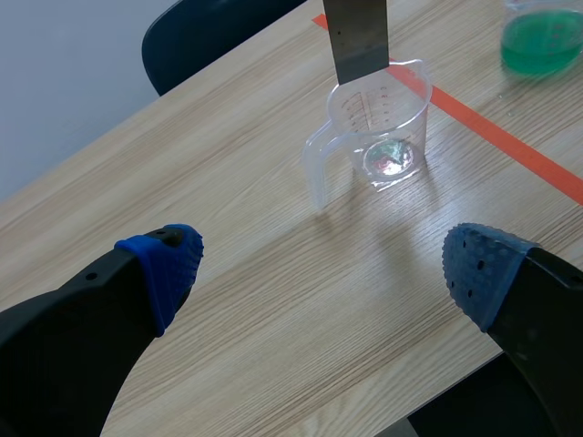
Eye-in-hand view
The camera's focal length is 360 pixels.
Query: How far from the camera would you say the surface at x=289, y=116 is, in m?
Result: 0.48
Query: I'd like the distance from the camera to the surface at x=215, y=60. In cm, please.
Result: 61
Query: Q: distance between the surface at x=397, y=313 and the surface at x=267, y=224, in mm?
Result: 169
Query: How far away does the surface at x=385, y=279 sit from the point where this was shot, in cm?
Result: 32
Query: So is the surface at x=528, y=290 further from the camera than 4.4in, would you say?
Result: Nope.
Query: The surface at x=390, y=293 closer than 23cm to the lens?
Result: Nope.
